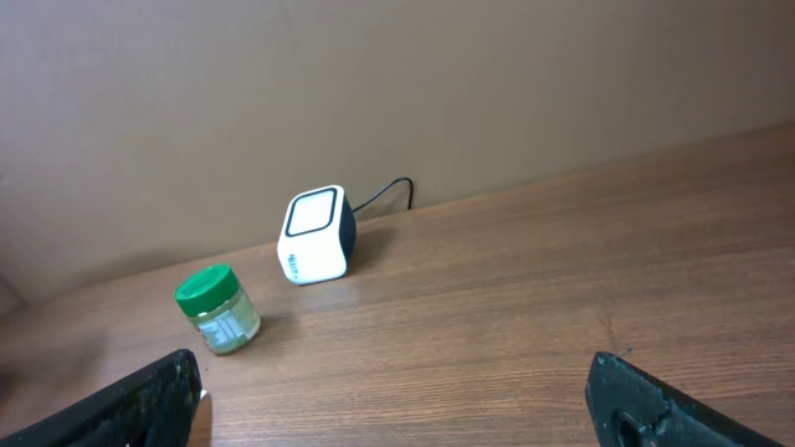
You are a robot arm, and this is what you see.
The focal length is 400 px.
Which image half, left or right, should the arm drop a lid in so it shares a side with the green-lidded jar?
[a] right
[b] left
b
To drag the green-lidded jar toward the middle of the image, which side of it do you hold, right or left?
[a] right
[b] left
a
